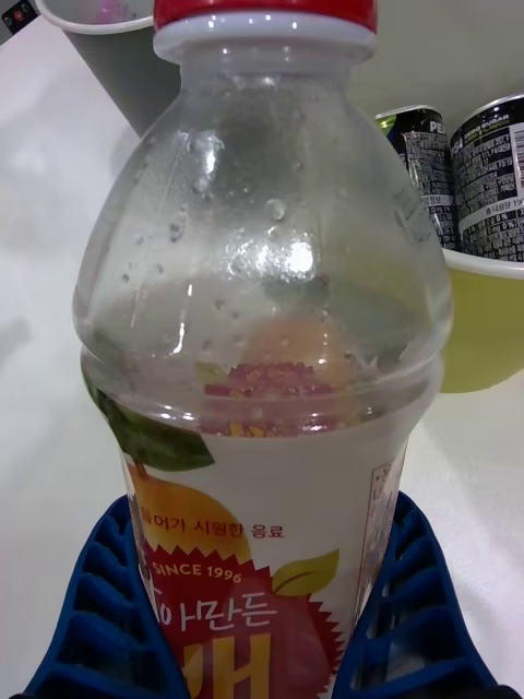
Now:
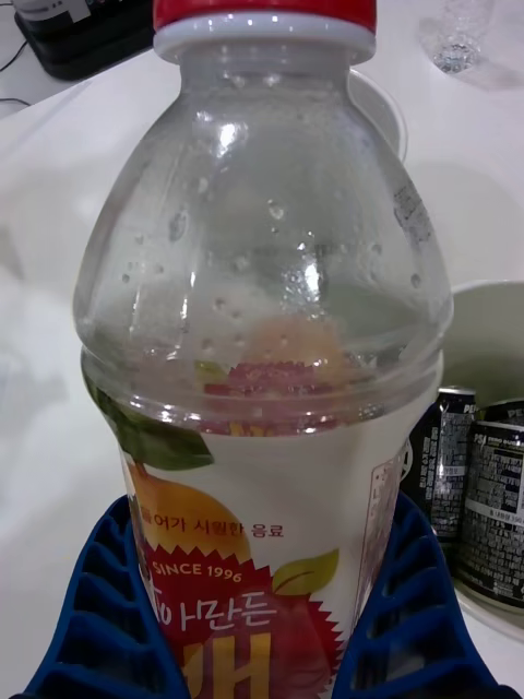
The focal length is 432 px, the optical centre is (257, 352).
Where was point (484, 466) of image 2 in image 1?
[467, 171]
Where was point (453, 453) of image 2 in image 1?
[429, 179]
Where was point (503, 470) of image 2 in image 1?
[490, 156]
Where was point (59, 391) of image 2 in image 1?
[18, 330]
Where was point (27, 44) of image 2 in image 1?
out of view
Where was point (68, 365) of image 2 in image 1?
[23, 303]
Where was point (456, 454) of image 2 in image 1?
[434, 180]
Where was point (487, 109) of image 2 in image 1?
out of view
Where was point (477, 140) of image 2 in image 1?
out of view
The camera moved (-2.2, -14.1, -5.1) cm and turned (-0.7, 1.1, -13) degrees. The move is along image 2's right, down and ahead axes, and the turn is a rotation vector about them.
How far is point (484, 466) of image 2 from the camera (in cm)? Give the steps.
Match in image 1: (467, 171)
Lens distortion: small
Without the rotation = (467, 171) rotated by (0.7, -1.1, 13) degrees = (493, 217)
Disparity in y = 217 - 466 = -249 px
Pixels from centre = 217 - 352 = -135 px
Depth = (focal length * move down - pixels from centre * move ahead) / disparity = (432 * (-14.1) - (-135) * (-5.1)) / (-249) = (-6091.2 - 688.5) / (-249) = -6779.7 / (-249) = 27.2 cm
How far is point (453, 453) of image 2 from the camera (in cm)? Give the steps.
Match in image 1: (429, 179)
Lens distortion: small
Without the rotation = (429, 179) rotated by (0.7, -1.1, 13) degrees = (455, 216)
Disparity in y = 216 - 453 = -237 px
Pixels from centre = 216 - 352 = -136 px
Depth = (focal length * move down - pixels from centre * move ahead) / disparity = (432 * (-14.1) - (-136) * (-5.1)) / (-237) = (-6091.2 - 693.6) / (-237) = -6784.8 / (-237) = 28.6 cm
